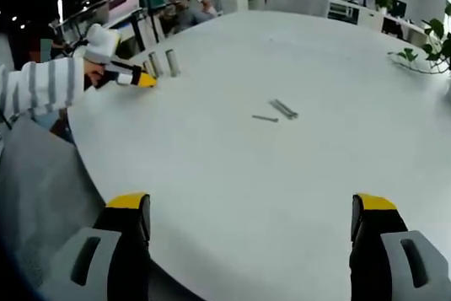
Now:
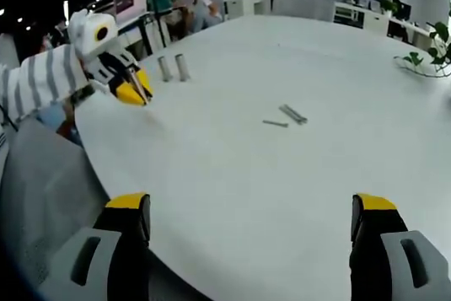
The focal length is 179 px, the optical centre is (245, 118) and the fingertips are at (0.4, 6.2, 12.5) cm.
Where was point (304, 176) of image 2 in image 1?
[296, 173]
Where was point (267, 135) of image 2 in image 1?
[259, 131]
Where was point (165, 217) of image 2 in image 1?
[162, 215]
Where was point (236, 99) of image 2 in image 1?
[227, 95]
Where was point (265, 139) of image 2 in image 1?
[257, 135]
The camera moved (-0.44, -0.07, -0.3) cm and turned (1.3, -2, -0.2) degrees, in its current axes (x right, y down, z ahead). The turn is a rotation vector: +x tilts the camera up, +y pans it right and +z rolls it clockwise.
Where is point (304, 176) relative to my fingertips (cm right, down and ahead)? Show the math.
Match in image 1: (296, 173)
Lens distortion: small
Without the rotation = (296, 173) rotated by (-1.3, 2, 0.2) degrees = (303, 178)
Shift in y = 178 - 176 = 2 px, too small to triangulate
Depth ≈ 19.7 cm
Right of the camera ≈ 7.0 cm
Down from the camera ≈ 6.9 cm
Offset = (right, down, depth) - fingertips = (7.0, 6.9, 19.7) - (0.4, 6.2, 12.5) = (6.6, 0.7, 7.2) cm
Between the fingers? no
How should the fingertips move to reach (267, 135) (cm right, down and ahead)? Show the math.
Match in image 1: (259, 131)
Lens distortion: small
Without the rotation = (259, 131) rotated by (-1.3, 2, 0.2) degrees = (265, 135)
Shift in x = 265 - 267 = -2 px, too small to triangulate
Depth ≈ 25.3 cm
Right of the camera = (x - centre x) · depth / focal length = (267 - 245) · 25.3 / 179 = 3.1 cm
Down from the camera = (y - centre y) · depth / focal length = (135 - 118) · 25.3 / 179 = 2.4 cm
Offset = (right, down, depth) - fingertips = (3.1, 2.4, 25.3) - (0.4, 6.2, 12.5) = (2.7, -3.8, 12.8) cm
Between the fingers? no
